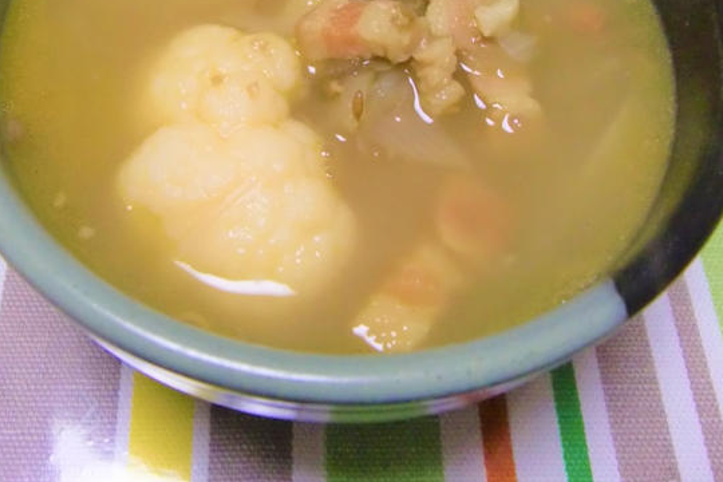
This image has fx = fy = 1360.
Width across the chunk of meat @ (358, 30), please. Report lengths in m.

0.012 metres.

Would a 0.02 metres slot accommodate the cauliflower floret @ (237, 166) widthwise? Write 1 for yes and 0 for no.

0

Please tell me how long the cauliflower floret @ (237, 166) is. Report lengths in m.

0.054 metres.

